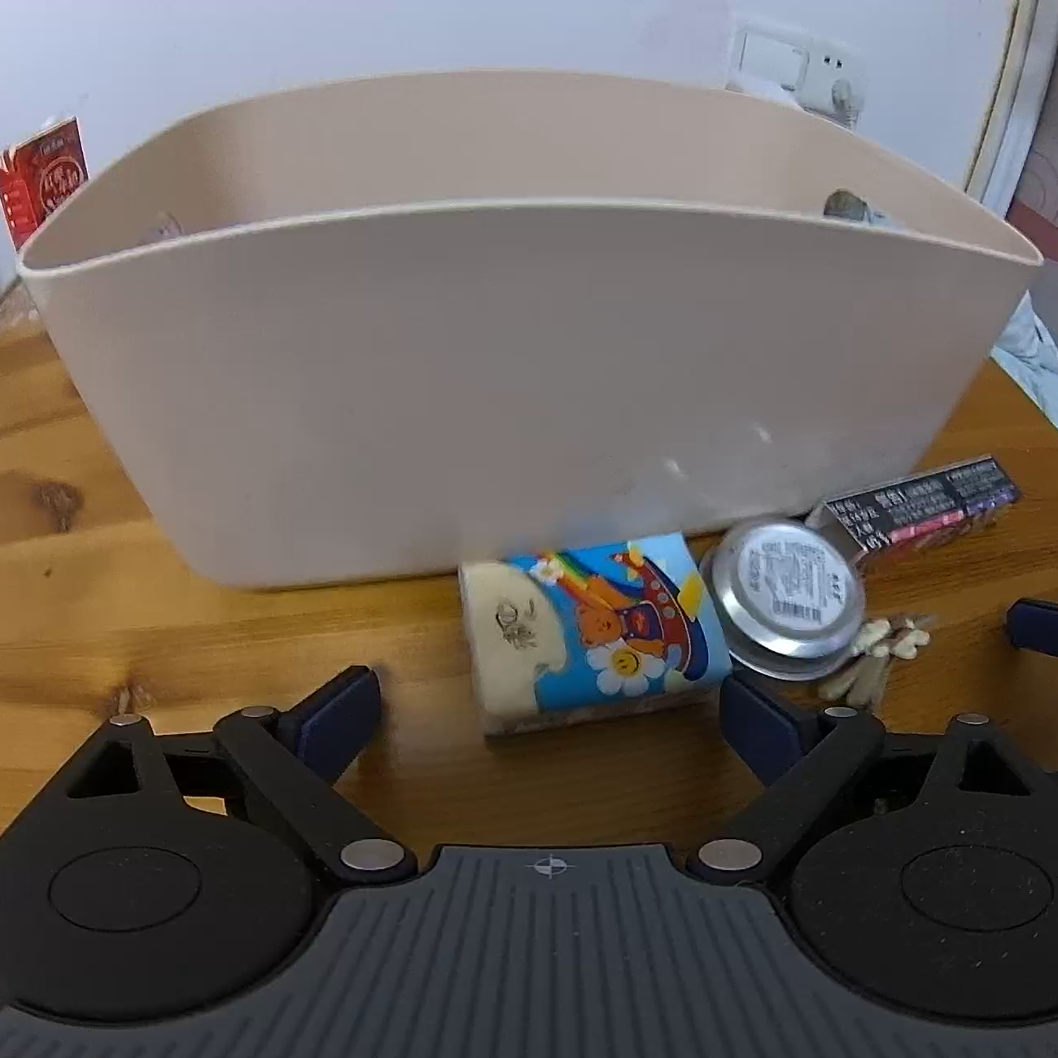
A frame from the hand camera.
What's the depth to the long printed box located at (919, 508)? 0.188 m
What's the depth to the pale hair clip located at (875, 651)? 0.160 m
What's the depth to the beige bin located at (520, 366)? 0.114 m
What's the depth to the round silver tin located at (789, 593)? 0.165 m
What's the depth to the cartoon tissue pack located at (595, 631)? 0.150 m
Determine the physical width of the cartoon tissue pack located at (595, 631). 0.064 m
